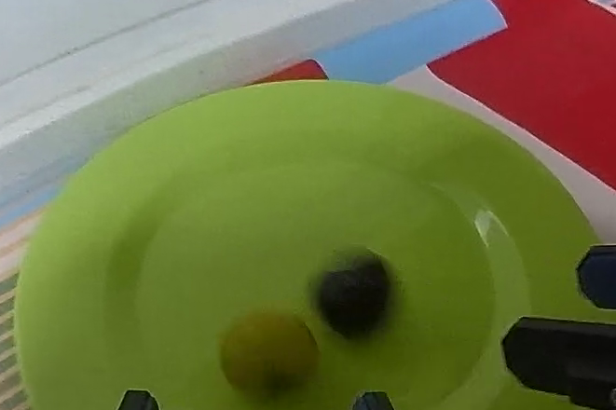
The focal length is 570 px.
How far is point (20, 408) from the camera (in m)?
0.188
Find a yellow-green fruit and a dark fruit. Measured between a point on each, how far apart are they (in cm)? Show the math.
Yellow-green fruit: pixel (266, 354), depth ≈ 16.9 cm
Dark fruit: pixel (352, 289), depth ≈ 18.9 cm
Gap in the image plane ≈ 3.4 cm
Depth gap = 18.9 − 16.9 = 2.0 cm
Total distance = √(gap in the image plane² + depth gap²) = √(3.4² + 2.0²) = 3.9 cm
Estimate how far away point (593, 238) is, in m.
0.196
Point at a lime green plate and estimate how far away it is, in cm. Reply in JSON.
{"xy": [168, 208], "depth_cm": 23.4}
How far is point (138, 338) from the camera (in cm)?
19.7
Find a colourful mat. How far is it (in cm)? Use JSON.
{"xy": [569, 94], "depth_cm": 29.2}
